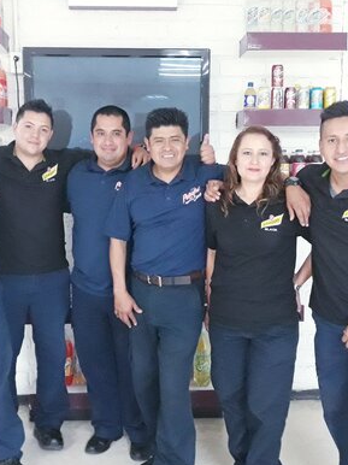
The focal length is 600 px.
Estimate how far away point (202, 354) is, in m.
3.540
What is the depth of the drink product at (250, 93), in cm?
333.7
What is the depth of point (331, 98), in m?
3.349
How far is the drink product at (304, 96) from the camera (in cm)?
341.8
